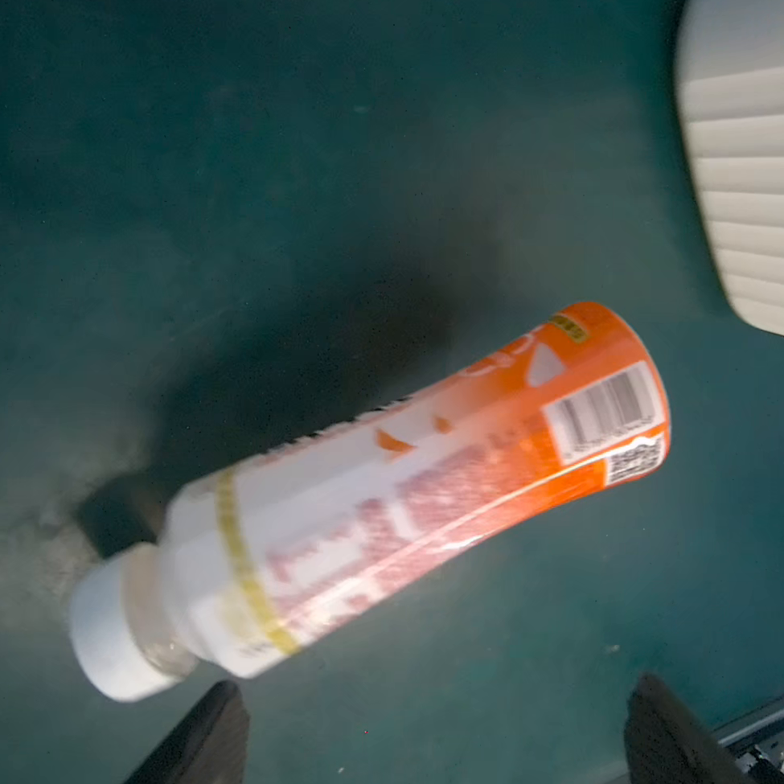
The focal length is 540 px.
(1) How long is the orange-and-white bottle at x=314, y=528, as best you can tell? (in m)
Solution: 0.185 m.
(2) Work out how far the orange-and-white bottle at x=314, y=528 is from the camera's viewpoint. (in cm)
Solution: It's roughly 14.9 cm from the lens.
